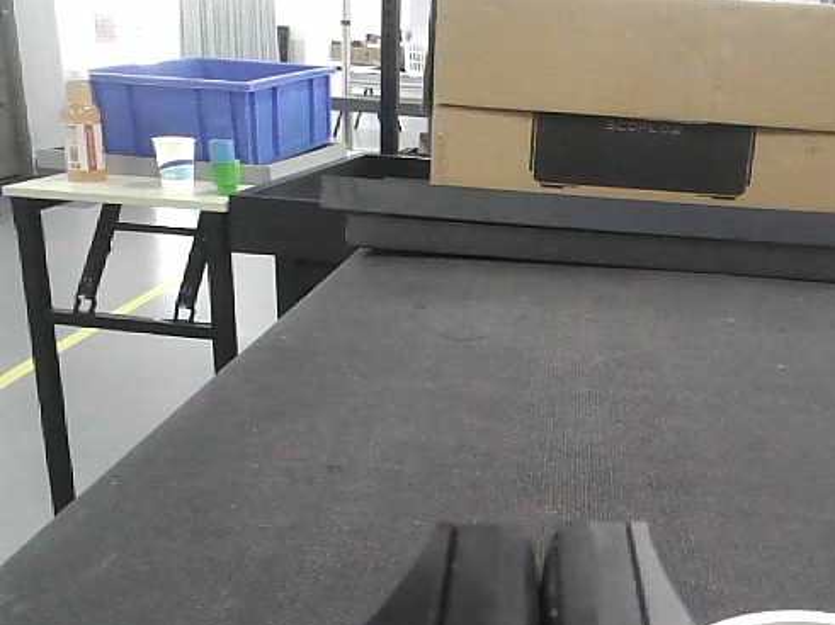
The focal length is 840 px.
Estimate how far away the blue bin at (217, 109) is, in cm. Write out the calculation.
Actual size ~ 43.0 cm
Endpoints: (95, 102), (328, 117)
Size in pixels = sqrt((328 - 95)**2 + (117 - 102)**2) = 233 px
Depth = focal length * actual size / size in pixels = 840 * 43.0 / 233 = 155.0 cm
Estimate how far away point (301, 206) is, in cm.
128.7
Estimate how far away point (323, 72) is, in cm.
170.7
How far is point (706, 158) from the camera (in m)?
0.906
